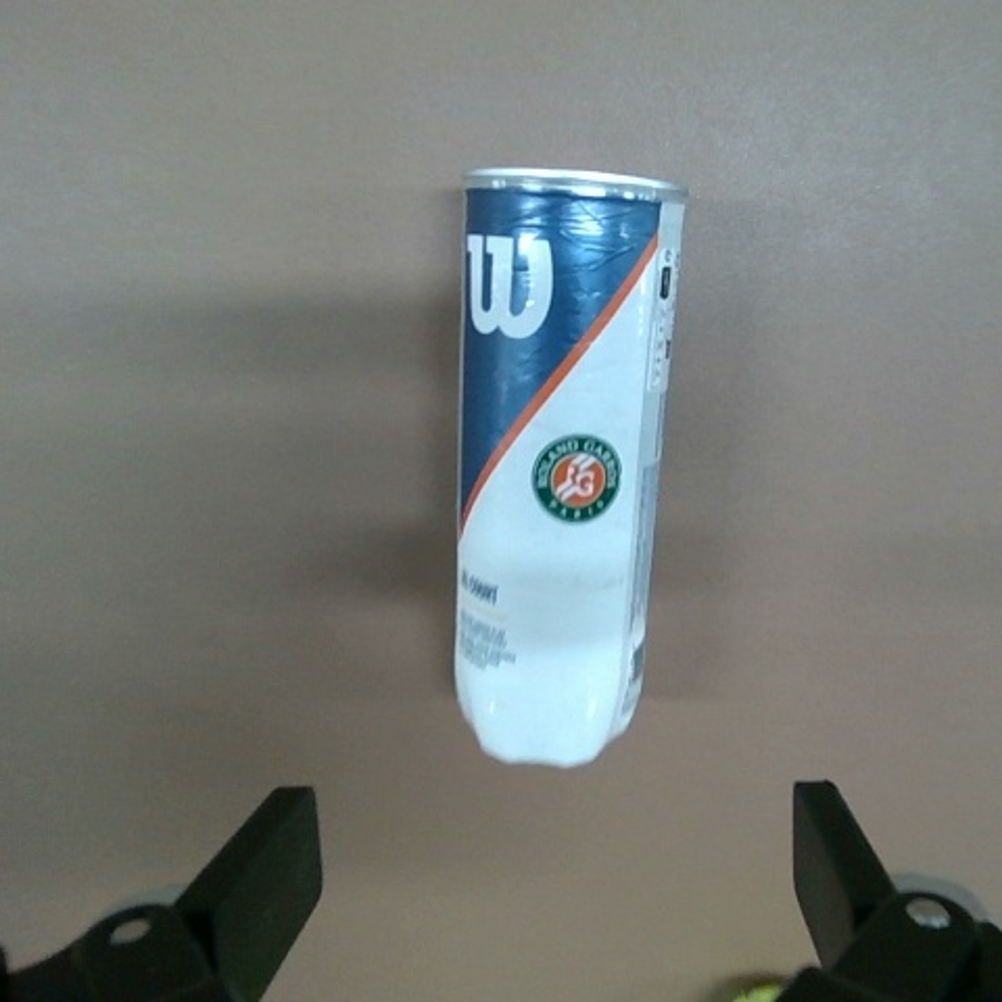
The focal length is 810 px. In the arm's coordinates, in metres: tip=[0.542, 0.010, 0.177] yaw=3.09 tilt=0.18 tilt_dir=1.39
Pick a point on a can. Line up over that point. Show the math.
Can: pixel (560, 483)
Going straight down, the gripper lands at: (582, 576)
Error right in the image ≈ -0.007 m
Error up in the image ≈ 0.034 m
Image right, in the arm's axes = (cos(yaw), sin(yaw)) = (cos(3.09), sin(3.09)) = (-0.999, 0.052)
Image up, in the arm's axes = (-sin(yaw), cos(yaw)) = (-0.052, -0.999)
Move = error right * image right + error up * image up = -0.007 * (-0.999, 0.052) + 0.034 * (-0.052, -0.999) = (0.005, -0.034) m
Goal = tip + move = (0.542, 0.010) + (0.005, -0.034) = (0.547, -0.024) m
Distance to move = sqrt(0.005^2 + (-0.034)^2) = 0.034 m
Lined up to begin with (within 0.02 m)? 0.034 >= 0.02, so no
